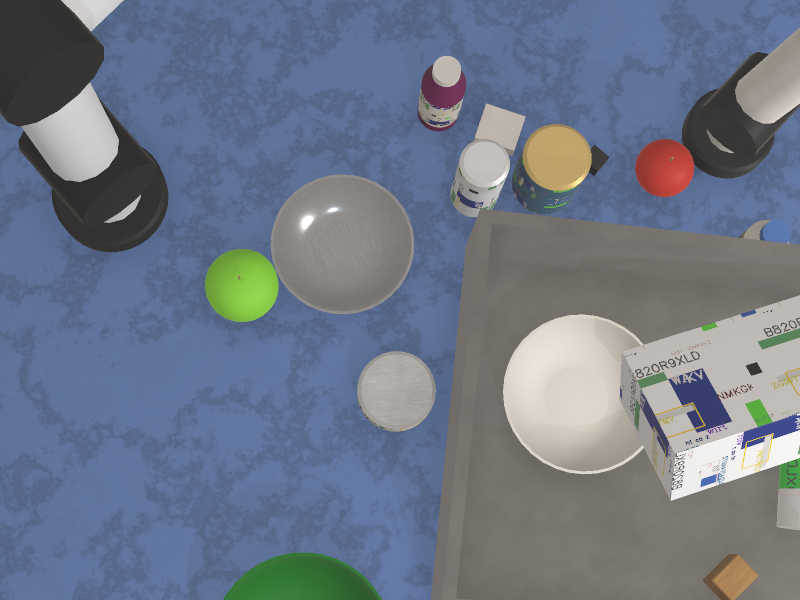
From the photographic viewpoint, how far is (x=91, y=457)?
1.561 metres

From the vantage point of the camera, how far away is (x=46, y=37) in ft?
3.557

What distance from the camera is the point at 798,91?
1394 millimetres

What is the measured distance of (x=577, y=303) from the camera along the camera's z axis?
1.612m

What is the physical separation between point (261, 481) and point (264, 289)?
8.27 inches

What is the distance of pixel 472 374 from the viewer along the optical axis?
1.423 metres

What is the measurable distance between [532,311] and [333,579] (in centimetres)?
36.8

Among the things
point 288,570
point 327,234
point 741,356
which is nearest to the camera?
point 741,356

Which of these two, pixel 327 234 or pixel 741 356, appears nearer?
pixel 741 356

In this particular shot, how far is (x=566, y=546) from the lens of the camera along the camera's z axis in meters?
1.561

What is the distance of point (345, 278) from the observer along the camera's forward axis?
160.5 cm

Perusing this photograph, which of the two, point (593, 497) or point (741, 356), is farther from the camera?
point (593, 497)

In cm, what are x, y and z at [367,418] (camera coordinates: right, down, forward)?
(-3.5, 12.9, 156.9)

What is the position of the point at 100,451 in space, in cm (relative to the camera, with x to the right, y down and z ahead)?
(-32.5, 16.4, 156.2)

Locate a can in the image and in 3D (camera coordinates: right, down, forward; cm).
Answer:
[479, 177], at (8.3, -12.8, 149.9)

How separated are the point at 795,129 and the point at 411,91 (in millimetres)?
446

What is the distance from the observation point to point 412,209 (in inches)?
64.08

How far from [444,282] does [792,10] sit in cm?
52.8
